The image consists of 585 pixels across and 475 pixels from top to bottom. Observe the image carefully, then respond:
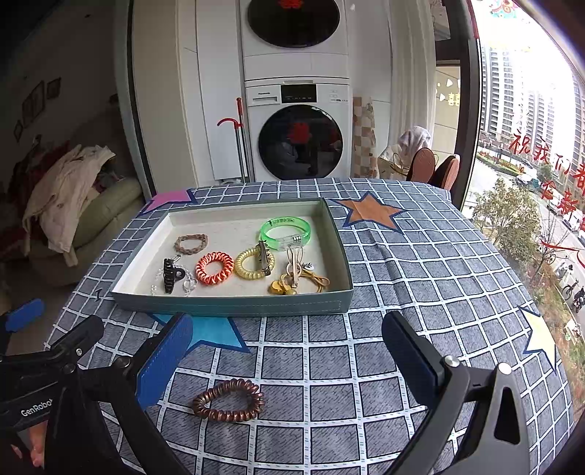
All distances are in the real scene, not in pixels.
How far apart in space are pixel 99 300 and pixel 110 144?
1.183 metres

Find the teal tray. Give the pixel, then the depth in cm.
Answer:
[234,305], 21.4 cm

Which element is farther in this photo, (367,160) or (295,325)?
(367,160)

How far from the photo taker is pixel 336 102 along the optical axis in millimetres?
1046

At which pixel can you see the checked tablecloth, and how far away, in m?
(421,278), 0.253 m

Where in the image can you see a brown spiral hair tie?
(229,400)

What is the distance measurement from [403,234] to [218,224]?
0.316m

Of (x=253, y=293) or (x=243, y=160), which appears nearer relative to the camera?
(x=253, y=293)

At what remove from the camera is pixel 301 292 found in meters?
0.252

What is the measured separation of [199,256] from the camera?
0.312 meters

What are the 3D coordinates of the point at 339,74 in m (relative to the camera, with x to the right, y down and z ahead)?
(0.290, -0.963, 0.937)

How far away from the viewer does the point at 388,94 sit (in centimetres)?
110.4

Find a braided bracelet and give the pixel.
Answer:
(191, 244)

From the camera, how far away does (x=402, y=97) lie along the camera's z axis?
871 mm

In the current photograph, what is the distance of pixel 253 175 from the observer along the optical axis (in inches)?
52.03

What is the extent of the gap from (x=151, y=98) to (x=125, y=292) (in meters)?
1.014

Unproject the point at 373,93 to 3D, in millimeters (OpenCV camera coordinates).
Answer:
(553, -993, 1097)

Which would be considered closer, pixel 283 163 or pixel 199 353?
pixel 199 353

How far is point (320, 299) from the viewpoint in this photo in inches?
8.29

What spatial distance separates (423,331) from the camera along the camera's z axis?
7.57 inches

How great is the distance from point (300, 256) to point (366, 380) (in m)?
0.181
